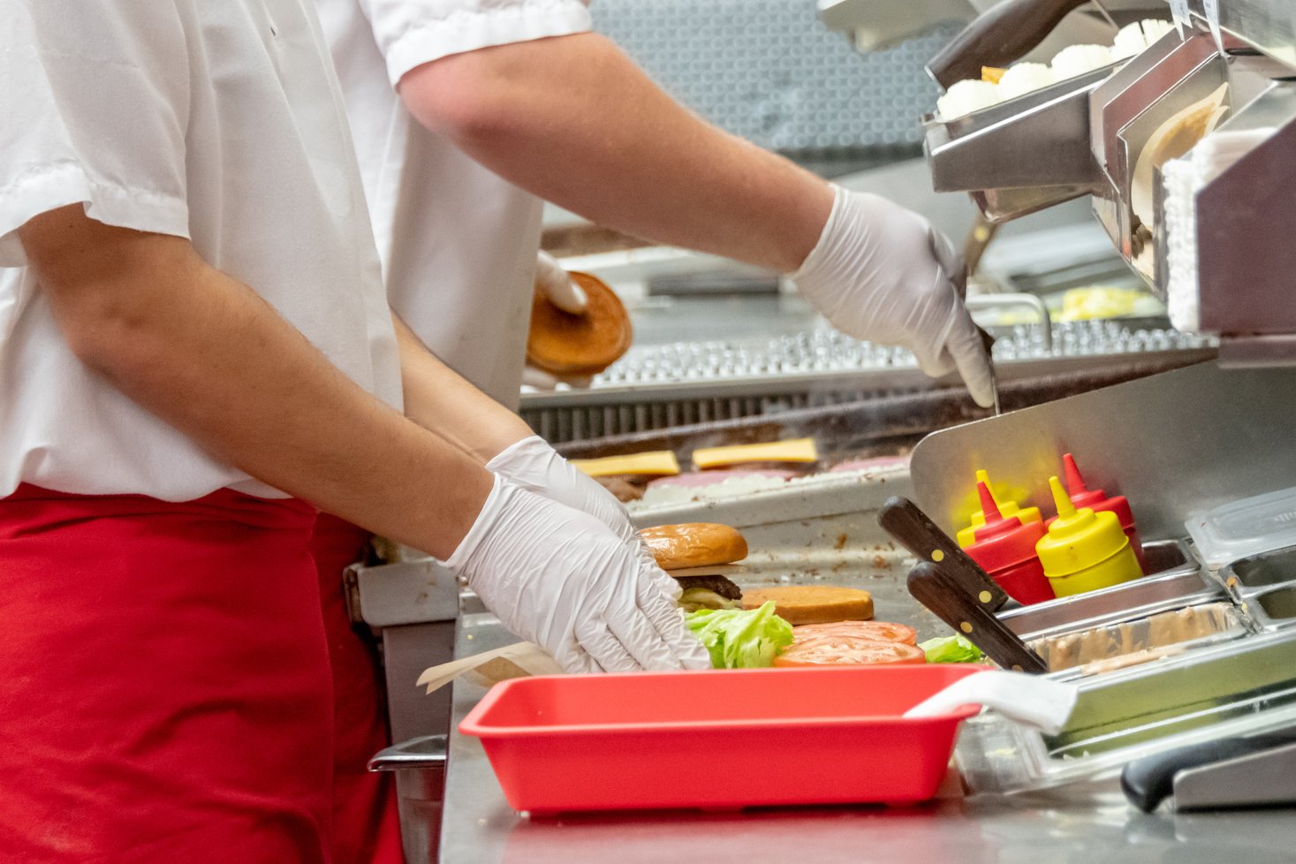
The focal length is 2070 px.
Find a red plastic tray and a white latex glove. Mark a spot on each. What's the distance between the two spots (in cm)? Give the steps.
Red plastic tray: pixel (716, 738), depth ≈ 114.4 cm
White latex glove: pixel (573, 586), depth ≈ 147.5 cm
Offset in the image plane ≈ 10.9 cm
Depth offset = 147.5 - 114.4 = 33.1 cm
Total distance = √(offset in the image plane² + depth offset²) = √(10.9² + 33.1²) = 34.8 cm
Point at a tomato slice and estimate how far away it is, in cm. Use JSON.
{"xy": [848, 652], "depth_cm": 141.1}
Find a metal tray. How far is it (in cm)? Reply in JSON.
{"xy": [1138, 640], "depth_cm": 139.0}
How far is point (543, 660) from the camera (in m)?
1.49
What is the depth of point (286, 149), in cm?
142.2
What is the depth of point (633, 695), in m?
1.25
